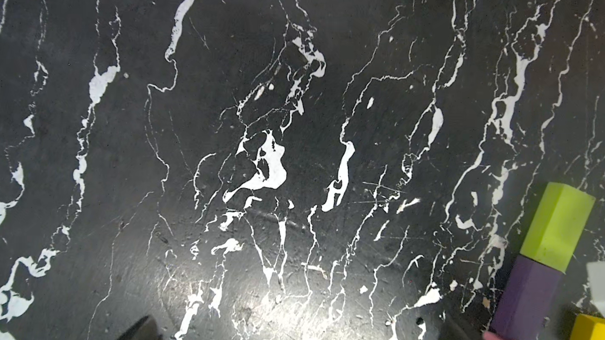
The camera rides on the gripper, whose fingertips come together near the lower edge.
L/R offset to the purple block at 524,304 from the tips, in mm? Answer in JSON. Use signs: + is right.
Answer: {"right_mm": 172}
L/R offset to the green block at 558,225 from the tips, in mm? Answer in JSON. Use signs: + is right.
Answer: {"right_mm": 197}
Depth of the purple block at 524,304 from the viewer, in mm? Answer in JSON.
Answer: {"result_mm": 223}
